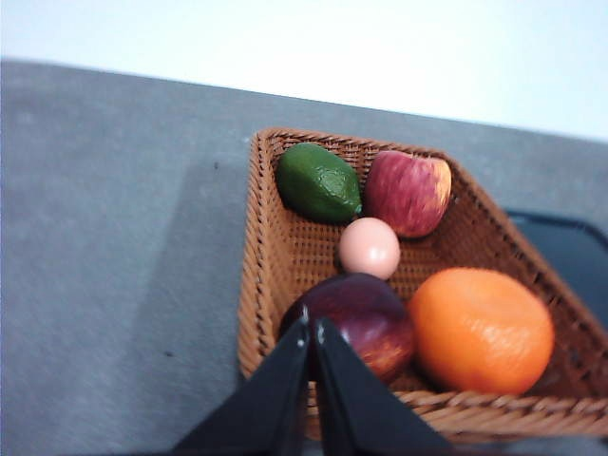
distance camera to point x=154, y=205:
14.8 inches
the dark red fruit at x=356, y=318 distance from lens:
8.0 inches
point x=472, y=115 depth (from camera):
29.8 inches
